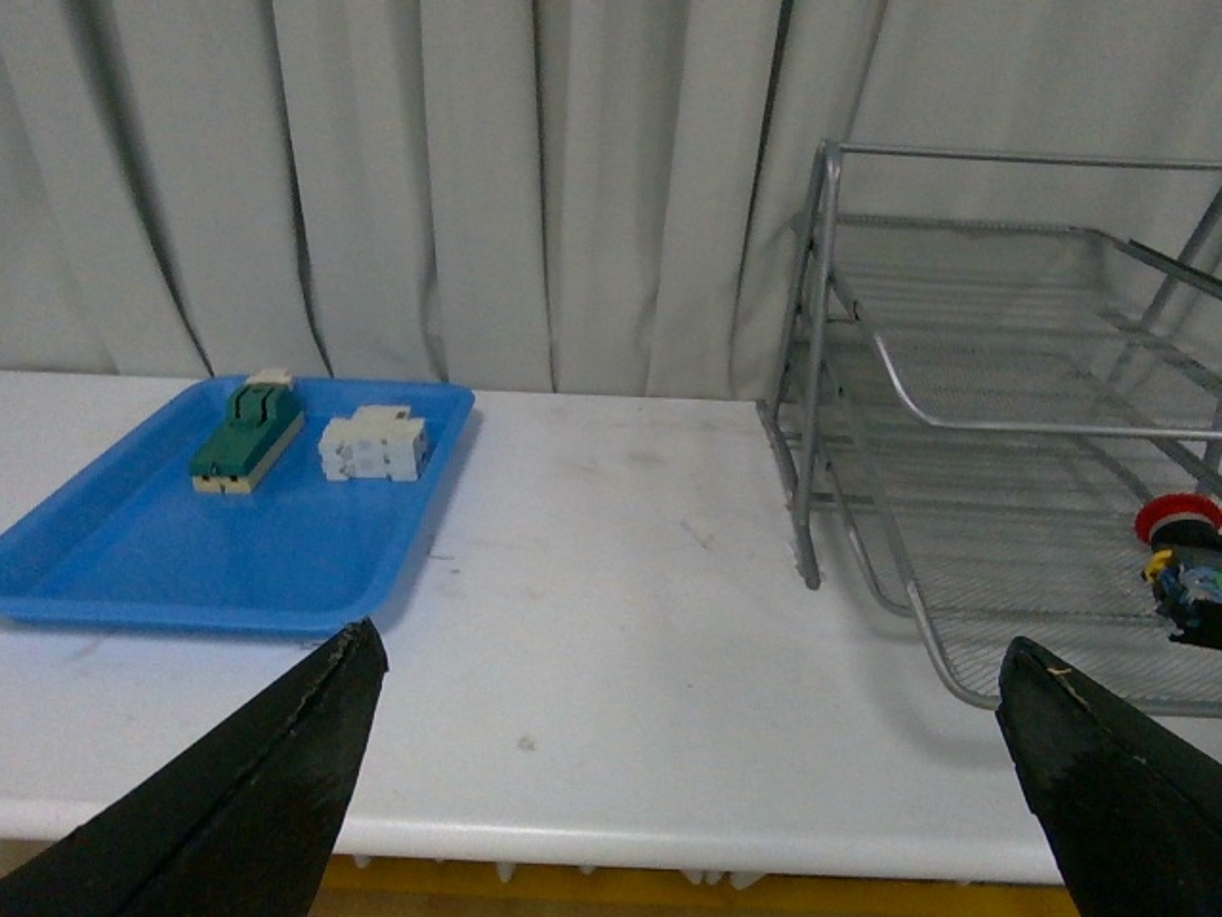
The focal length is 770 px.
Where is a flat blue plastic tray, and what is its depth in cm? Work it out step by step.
Pixel: (134, 556)
Edges: (48, 497), (426, 512)
Apparent size = √((426 − 48)² + (512 − 497)²) = 378 px
Real size ≈ 26.8 cm
Depth = focal length × real size / apparent size = 770 × 26.8 / 378 = 54.6 cm
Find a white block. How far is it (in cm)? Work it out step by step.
Pixel: (373, 442)
Edges: (319, 444), (428, 444)
Apparent size = 428 − 319 = 109 px
Real size ≈ 8.4 cm
Depth = focal length × real size / apparent size = 770 × 8.4 / 109 = 59.3 cm
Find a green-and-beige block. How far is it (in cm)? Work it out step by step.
Pixel: (243, 430)
Edges: (225, 418), (278, 459)
Apparent size = √((278 − 225)² + (459 − 418)²) = 67 px
Real size ≈ 5.8 cm
Depth = focal length × real size / apparent size = 770 × 5.8 / 67 = 66.7 cm
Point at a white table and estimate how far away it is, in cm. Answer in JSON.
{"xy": [611, 556], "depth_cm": 54.0}
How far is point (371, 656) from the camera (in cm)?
9.7
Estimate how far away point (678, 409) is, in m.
0.739
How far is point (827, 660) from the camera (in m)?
0.459
